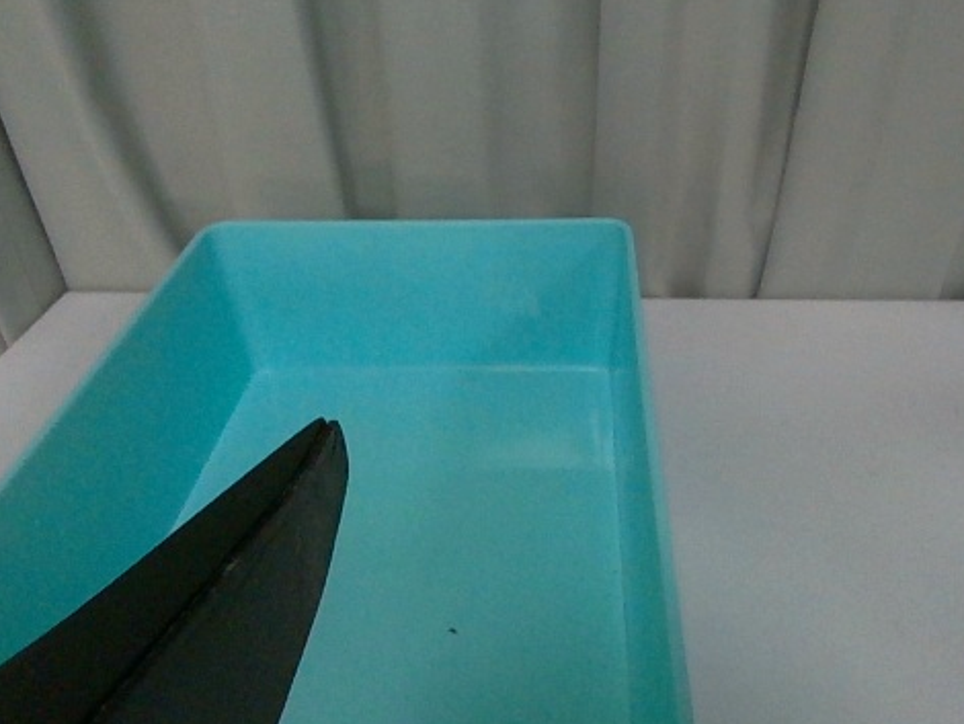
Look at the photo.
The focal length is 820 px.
Operator: In the approach direction, what's the distance between the fingertips and the teal bin at [499, 595]?
Robot: 16.4cm.
Operator: hmm, the teal bin at [499, 595]... left of my hand or right?
Robot: Left.
Operator: image from the wrist: is it up or down to get on the teal bin at [499, 595]
Robot: Down.
